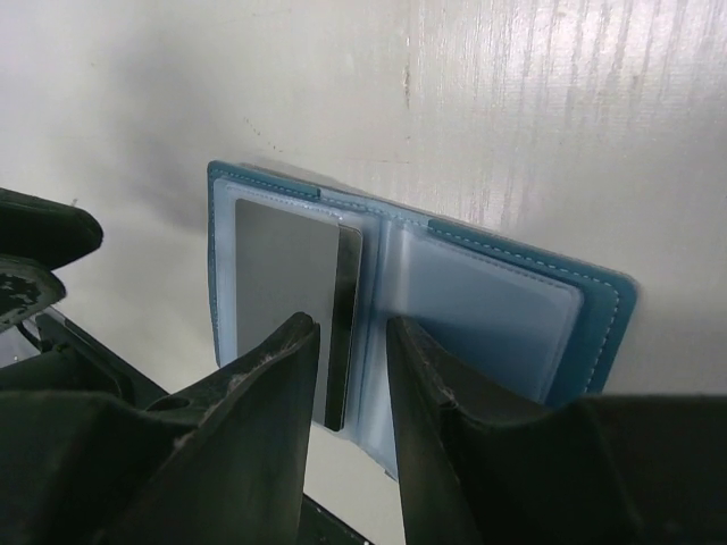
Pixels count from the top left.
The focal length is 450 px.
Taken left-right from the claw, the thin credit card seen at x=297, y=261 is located 2.1 centimeters left.
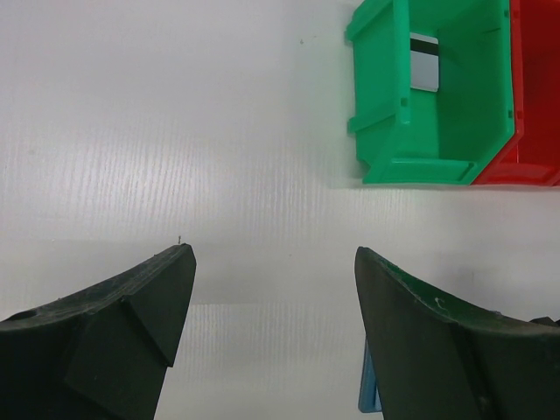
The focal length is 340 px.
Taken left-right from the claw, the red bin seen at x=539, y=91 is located 28.7 centimeters right.
